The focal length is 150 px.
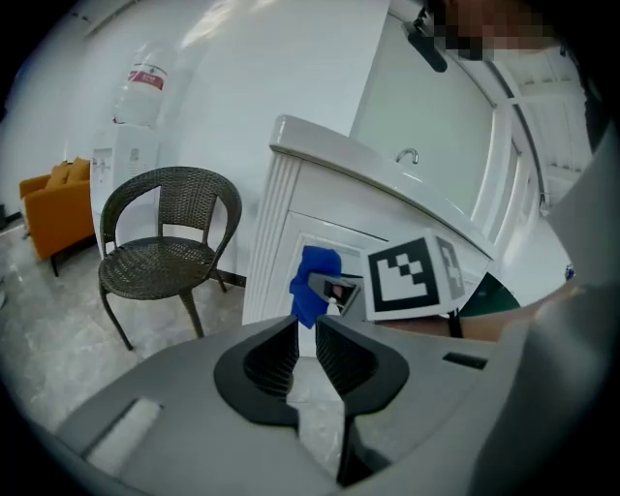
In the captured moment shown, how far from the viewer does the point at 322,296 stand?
0.190 m

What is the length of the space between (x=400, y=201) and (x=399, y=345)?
293 millimetres

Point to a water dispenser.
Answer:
(125, 160)

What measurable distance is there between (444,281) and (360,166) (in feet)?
0.646

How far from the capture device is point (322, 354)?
0.099 meters

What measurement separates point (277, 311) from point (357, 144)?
1.311 ft

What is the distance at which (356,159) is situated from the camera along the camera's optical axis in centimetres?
20.2

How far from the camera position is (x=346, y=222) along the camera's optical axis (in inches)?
11.00

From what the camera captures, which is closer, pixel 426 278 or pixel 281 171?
pixel 426 278

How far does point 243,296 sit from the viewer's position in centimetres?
83.4

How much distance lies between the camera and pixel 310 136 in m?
0.182

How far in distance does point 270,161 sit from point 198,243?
1.890 feet

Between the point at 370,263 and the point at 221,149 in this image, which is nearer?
the point at 370,263

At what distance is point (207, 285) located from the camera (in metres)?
0.821

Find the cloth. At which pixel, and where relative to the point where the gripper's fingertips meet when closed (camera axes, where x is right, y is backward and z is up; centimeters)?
[308, 302], offset (-1.0, -11.9, -4.0)

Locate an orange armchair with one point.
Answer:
(57, 190)

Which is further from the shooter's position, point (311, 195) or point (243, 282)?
point (243, 282)

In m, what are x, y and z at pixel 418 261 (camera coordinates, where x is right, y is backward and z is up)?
(0.083, -0.097, -0.012)

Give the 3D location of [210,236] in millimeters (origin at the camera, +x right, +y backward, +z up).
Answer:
(-501, -657, 43)

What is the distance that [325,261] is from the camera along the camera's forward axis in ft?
0.724
